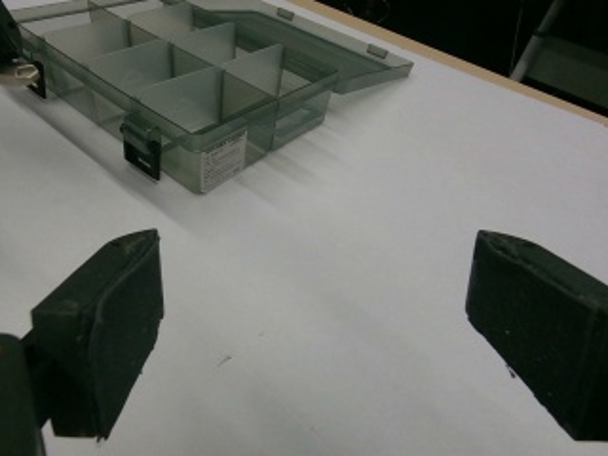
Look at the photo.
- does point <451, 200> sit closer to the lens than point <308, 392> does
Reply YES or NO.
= NO
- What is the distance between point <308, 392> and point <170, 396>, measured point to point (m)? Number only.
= 0.052
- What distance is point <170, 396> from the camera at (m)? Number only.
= 0.148
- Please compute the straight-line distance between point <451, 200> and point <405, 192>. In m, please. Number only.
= 0.029
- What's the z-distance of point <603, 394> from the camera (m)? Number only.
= 0.066
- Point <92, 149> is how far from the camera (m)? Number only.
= 0.241
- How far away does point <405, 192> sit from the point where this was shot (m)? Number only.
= 0.260
